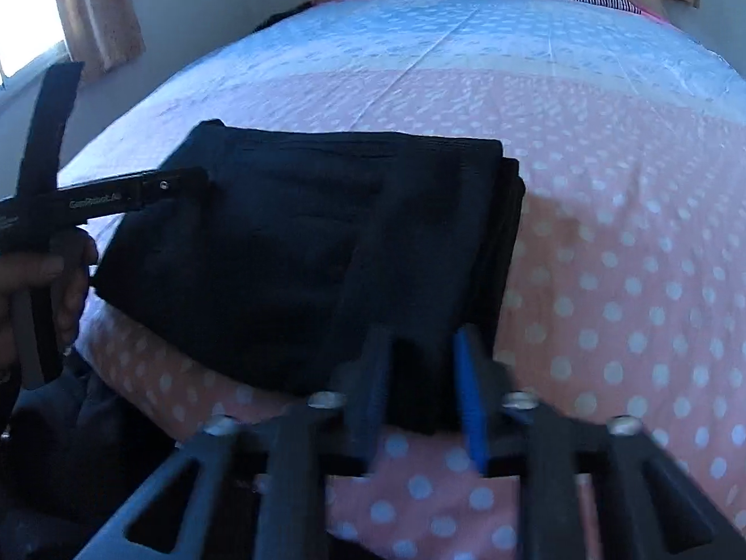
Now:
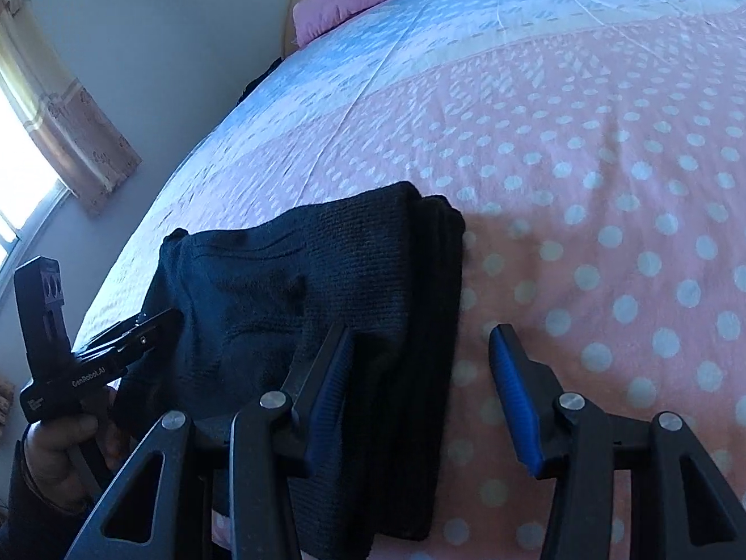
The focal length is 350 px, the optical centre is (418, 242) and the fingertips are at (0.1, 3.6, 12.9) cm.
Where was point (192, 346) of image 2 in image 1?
[220, 218]
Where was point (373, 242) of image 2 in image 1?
[464, 174]
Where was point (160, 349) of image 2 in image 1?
[178, 205]
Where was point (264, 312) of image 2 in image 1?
[328, 202]
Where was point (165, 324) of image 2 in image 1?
[192, 182]
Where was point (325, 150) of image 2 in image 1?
[376, 101]
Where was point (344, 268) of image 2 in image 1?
[428, 185]
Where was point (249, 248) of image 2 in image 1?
[322, 147]
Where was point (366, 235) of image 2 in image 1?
[460, 167]
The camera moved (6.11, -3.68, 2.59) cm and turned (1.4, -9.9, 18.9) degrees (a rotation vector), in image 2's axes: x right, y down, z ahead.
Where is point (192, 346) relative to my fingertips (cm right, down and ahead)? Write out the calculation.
Same point in image 1: (220, 218)
Lens distortion: too large to triangulate
Estimated depth ~ 17.7 cm
Right of the camera ~ -14.1 cm
Down from the camera ~ 6.5 cm
Offset = (right, down, depth) - fingertips = (-14.1, 6.5, 17.7) - (0.1, 3.6, 12.9) = (-14.2, 2.9, 4.8) cm
Between the fingers? no
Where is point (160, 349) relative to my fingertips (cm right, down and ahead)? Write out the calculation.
Same point in image 1: (178, 205)
Lens distortion: too large to triangulate
Estimated depth ~ 18.9 cm
Right of the camera ~ -18.4 cm
Down from the camera ~ 7.6 cm
Offset = (right, down, depth) - fingertips = (-18.4, 7.6, 18.9) - (0.1, 3.6, 12.9) = (-18.5, 4.0, 6.0) cm
Between the fingers? no
